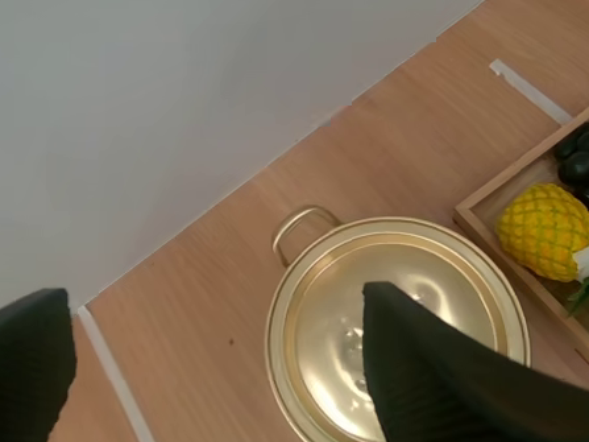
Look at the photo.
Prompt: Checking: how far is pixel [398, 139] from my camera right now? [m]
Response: about 0.47m

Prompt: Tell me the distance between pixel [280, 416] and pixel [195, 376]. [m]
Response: about 0.08m

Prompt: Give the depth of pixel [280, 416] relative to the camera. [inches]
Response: about 16in

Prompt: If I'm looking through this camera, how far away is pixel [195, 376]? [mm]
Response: about 441mm

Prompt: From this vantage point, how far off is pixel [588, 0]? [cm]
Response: about 47cm

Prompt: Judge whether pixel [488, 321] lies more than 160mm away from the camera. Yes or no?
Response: yes

